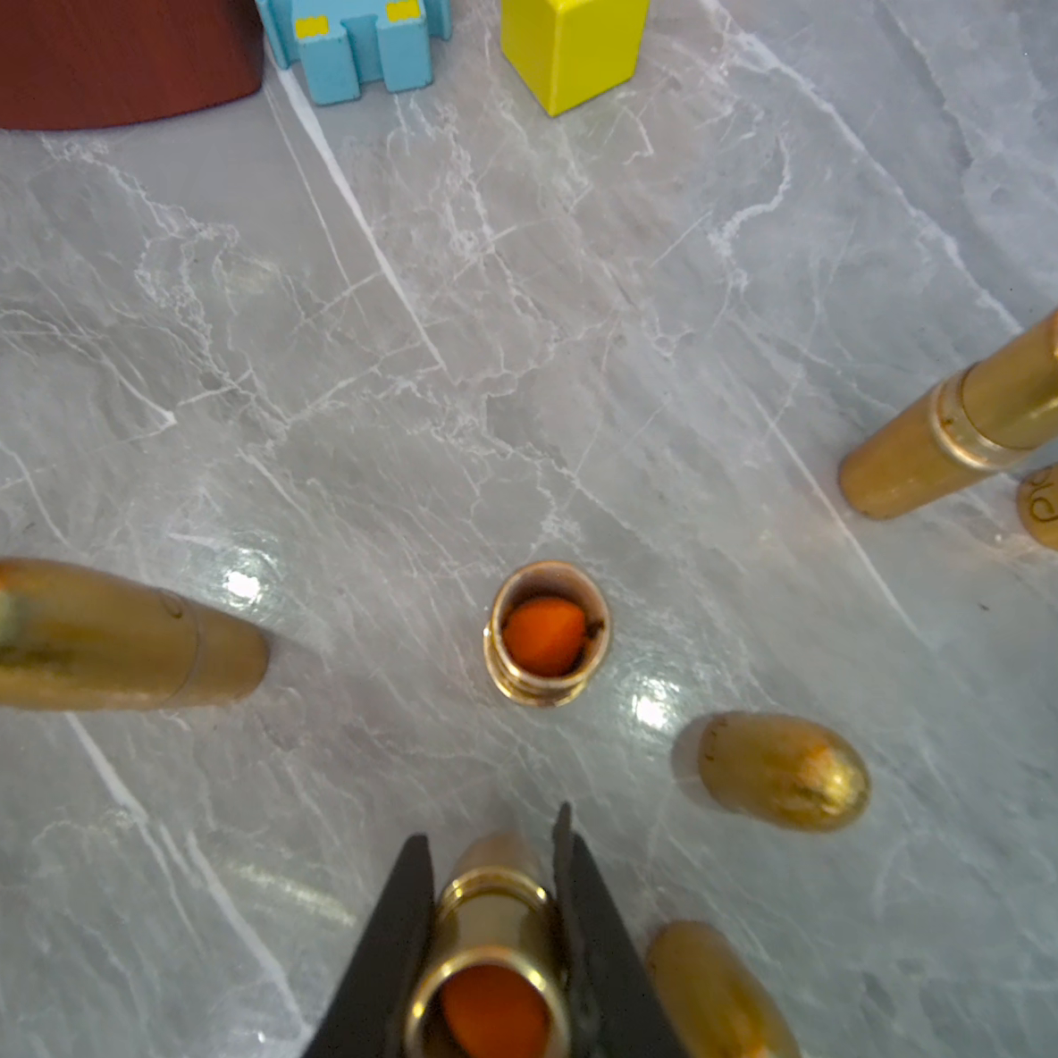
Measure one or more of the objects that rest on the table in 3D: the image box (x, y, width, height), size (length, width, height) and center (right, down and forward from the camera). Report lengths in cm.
gold lipstick cap: [698, 712, 173, 120], [1.7, 1.6, 3.8], [4.3, 4.1, 11.5] cm

